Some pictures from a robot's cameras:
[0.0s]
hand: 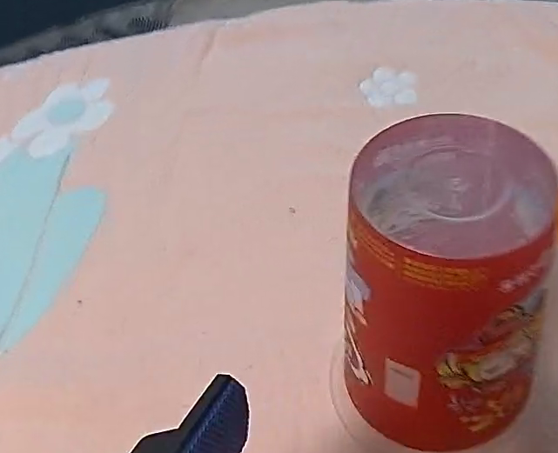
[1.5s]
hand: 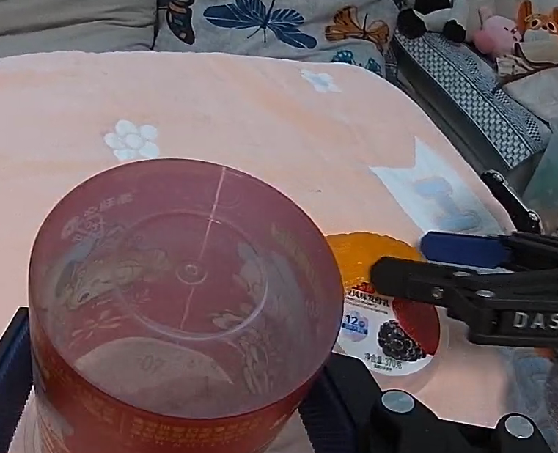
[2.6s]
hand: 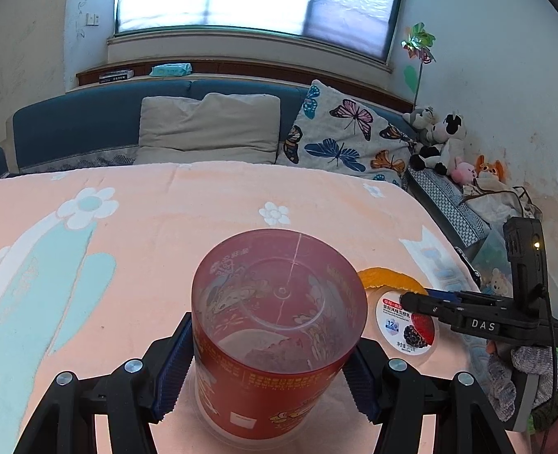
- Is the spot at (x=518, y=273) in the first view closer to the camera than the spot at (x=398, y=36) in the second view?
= yes
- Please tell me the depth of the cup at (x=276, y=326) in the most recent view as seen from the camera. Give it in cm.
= 6.6
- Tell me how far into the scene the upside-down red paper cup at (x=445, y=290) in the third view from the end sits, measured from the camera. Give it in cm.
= 12.4
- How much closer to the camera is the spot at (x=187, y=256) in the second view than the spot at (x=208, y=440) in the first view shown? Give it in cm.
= 2.5
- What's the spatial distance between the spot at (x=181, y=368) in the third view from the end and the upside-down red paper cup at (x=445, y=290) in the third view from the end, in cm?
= 15.8
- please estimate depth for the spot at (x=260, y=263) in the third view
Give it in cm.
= 8.0
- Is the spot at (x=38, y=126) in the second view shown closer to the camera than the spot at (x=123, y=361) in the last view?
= no
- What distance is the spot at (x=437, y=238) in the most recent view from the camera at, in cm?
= 37.1
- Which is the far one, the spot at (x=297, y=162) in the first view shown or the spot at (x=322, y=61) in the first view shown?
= spot at (x=322, y=61) in the first view shown
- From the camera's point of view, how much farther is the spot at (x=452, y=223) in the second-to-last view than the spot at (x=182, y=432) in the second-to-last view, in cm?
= 27.9
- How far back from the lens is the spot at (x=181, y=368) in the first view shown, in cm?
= 24.5
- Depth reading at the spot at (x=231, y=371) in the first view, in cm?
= 23.9
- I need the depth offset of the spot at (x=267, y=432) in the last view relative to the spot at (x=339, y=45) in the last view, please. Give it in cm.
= -139.4
